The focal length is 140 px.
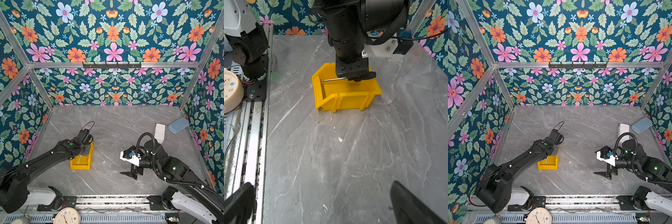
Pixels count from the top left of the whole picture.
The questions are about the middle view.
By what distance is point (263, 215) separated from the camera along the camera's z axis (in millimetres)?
256

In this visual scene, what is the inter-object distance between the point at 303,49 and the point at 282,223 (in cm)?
54.6

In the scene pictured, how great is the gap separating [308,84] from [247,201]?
40.4cm

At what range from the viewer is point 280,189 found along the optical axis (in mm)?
285

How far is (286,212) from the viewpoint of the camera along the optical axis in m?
0.268

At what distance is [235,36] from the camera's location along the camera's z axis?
28.7 centimetres

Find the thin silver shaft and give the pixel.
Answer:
[333,79]

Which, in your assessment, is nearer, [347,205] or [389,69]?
[347,205]

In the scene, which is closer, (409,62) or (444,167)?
(444,167)

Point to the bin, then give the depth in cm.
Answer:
(347, 98), 36.1 cm

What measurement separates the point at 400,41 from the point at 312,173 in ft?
1.022

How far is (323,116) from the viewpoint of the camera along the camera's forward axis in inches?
15.96

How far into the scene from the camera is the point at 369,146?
0.385 m

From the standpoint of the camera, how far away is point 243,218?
0.080 metres

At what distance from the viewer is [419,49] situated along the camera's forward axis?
2.352ft

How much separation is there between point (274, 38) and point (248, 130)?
1.366 ft

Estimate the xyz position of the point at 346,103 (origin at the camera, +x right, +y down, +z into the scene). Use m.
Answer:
(0.028, -0.023, 0.387)

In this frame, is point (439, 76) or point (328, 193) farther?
point (439, 76)

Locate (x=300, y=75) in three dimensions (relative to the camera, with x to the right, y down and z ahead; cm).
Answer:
(-12.9, -12.4, 47.6)
